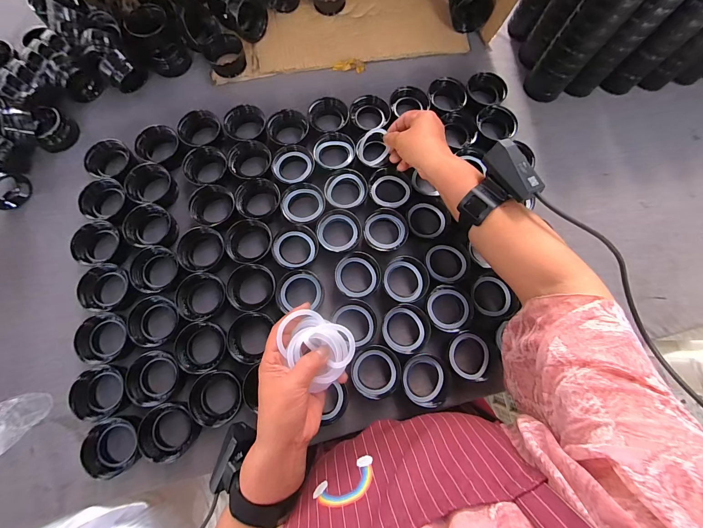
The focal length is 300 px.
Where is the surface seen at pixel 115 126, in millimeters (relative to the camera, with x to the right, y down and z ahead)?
(-405, -235, 514)

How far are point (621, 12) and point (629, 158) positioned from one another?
23.3cm

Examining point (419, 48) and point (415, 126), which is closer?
point (415, 126)

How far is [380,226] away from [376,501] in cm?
34.9

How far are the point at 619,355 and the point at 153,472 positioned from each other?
1.754 ft

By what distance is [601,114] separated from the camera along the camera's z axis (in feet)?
1.770

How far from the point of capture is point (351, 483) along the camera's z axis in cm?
29.1

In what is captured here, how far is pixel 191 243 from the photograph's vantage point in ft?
1.460

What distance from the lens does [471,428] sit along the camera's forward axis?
318 millimetres

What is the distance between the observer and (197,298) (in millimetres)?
444

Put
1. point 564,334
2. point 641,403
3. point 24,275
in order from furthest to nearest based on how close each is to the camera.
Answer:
point 24,275, point 564,334, point 641,403

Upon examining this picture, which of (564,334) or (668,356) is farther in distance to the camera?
(668,356)

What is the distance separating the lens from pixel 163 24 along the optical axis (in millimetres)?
496

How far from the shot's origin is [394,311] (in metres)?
0.431

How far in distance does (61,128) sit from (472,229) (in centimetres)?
65.3

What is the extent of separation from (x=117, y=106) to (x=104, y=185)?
0.175 meters

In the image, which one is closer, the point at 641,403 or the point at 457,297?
the point at 641,403

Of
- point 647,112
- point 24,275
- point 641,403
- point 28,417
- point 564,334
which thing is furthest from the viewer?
point 647,112

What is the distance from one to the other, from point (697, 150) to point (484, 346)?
0.540 metres

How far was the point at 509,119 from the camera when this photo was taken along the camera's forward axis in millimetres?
511

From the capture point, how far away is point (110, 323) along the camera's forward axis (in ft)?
1.410

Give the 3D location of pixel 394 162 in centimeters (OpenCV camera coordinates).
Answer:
(6.5, -15.5, 45.9)

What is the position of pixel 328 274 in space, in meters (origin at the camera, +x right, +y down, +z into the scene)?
(-0.035, 0.016, 0.454)
